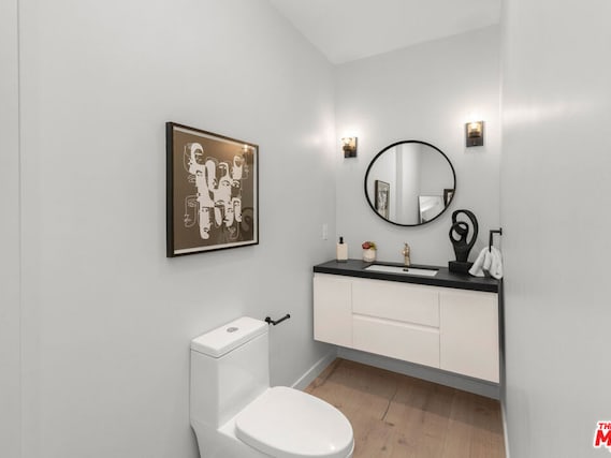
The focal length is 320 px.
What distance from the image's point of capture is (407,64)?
2563mm

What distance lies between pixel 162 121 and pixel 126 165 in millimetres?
268

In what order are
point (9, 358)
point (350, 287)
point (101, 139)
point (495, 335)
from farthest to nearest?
point (350, 287), point (495, 335), point (101, 139), point (9, 358)

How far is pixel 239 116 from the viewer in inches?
70.2

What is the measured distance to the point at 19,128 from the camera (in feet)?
3.08

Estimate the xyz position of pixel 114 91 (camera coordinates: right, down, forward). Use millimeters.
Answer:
(-718, -516, 1178)

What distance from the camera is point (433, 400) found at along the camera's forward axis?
2.28 meters

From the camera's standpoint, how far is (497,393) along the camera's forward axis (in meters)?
2.28

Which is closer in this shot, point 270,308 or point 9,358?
point 9,358

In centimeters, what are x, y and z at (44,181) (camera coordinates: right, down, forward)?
(-83, -15, 99)

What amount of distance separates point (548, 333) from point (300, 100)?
219 cm

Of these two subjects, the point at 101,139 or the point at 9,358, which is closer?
the point at 9,358

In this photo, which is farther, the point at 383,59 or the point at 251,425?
the point at 383,59

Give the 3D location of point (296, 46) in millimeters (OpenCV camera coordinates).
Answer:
(-63, -1330, 2302)

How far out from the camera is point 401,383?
250 cm

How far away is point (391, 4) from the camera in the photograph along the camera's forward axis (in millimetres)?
2048

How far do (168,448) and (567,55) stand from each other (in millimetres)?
1823

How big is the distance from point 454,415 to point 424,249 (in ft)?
3.80

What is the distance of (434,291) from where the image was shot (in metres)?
2.08

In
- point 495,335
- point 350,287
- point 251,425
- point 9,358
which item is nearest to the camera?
point 9,358

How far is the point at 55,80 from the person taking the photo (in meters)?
1.02

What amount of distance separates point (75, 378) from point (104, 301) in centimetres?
26

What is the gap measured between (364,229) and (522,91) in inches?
77.0
